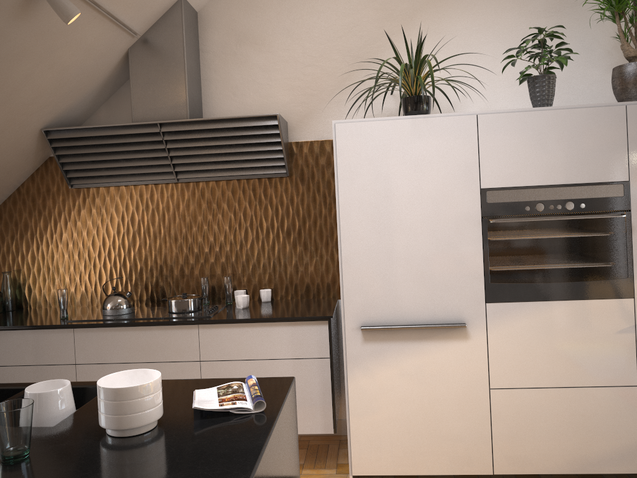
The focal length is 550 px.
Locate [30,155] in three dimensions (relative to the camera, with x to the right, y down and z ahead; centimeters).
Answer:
(-193, -40, 370)

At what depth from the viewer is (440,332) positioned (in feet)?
9.50

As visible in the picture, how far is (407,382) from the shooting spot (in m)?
2.92

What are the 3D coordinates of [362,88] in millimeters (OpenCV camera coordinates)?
(294, -853, 3690)

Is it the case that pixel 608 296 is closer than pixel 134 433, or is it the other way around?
pixel 134 433

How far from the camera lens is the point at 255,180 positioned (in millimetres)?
3763

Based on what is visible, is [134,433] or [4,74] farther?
[4,74]

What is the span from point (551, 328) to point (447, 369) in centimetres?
57

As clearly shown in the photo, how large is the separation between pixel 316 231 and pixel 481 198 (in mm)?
1239

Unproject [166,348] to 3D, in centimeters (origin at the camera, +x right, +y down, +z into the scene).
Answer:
(-89, 77, 322)

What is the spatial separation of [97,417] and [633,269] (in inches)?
101

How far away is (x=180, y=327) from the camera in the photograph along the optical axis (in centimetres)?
321

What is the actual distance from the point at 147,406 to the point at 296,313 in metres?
1.70

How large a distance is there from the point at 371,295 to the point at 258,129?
1289 millimetres

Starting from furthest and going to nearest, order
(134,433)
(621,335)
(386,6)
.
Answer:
1. (386,6)
2. (621,335)
3. (134,433)

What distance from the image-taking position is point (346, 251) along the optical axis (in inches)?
115

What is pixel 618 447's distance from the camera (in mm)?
2828

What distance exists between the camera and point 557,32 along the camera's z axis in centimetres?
294

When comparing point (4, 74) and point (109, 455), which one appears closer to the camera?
point (109, 455)

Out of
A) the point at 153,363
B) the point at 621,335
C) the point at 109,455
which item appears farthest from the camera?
the point at 153,363

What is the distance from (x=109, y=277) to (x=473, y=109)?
9.01ft

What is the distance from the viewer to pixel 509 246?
9.38 ft

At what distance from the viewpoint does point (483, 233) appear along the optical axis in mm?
2867
